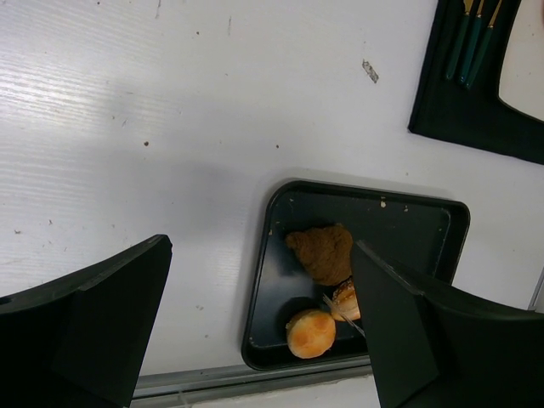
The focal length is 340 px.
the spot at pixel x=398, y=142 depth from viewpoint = 433 mm
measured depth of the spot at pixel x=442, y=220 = 508 mm
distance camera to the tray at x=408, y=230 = 483 mm
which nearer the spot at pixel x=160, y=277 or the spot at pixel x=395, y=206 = The spot at pixel x=160, y=277
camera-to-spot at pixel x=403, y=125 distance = 429 mm
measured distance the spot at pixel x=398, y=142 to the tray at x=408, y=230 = 133 mm
